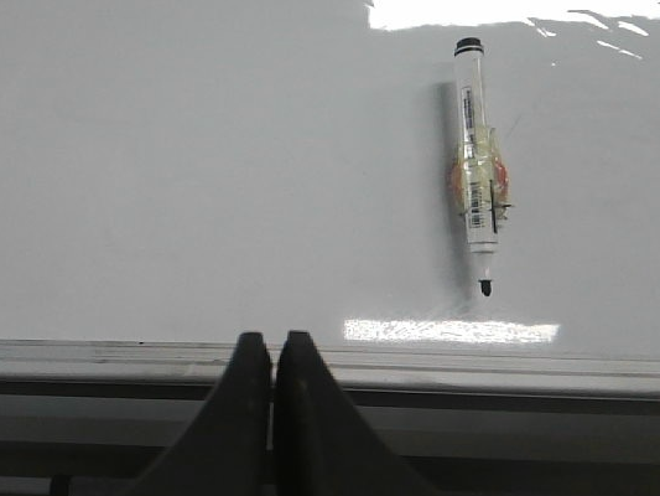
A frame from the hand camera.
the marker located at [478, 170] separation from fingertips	23 centimetres.
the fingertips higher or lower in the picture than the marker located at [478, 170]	Lower.
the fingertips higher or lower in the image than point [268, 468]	Higher.
